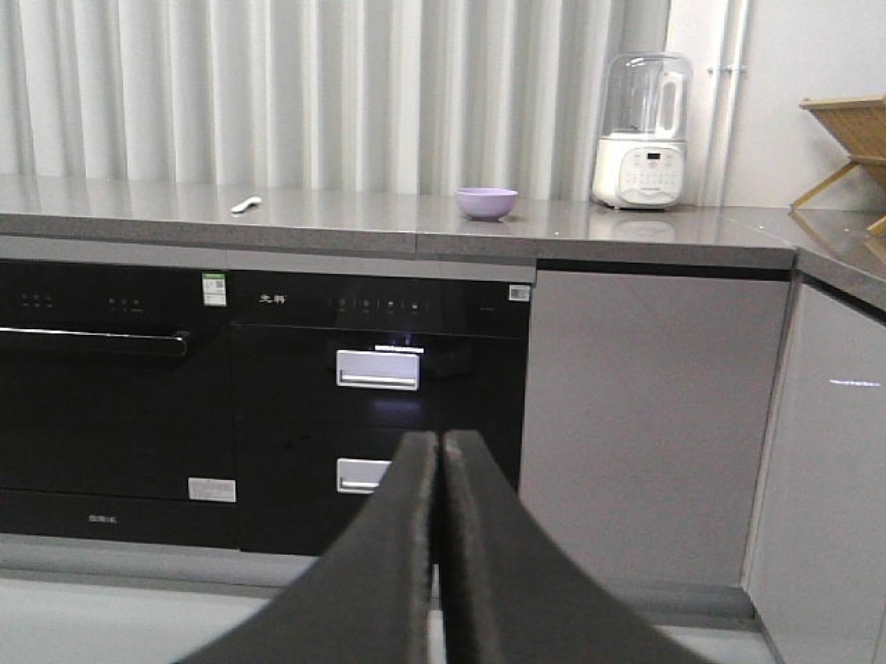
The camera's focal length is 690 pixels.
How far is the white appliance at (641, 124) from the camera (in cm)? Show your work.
Physical size ≈ 35.3 cm
Edge pixels: (637, 206), (645, 54)
Apparent size = sqrt((645 - 637)^2 + (206 - 54)^2) = 152 px
Depth = focal length * physical size / apparent size = 690 * 35.3 / 152 = 160.2 cm
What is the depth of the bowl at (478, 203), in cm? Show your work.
Physical size ≈ 11.5 cm
Edge pixels: (457, 203), (514, 203)
Apparent size = 514 - 457 = 57 px
Depth = focal length * physical size / apparent size = 690 * 11.5 / 57 = 139.2 cm
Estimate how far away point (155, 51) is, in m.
1.863
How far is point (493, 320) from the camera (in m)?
1.300
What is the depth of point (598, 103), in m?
1.769
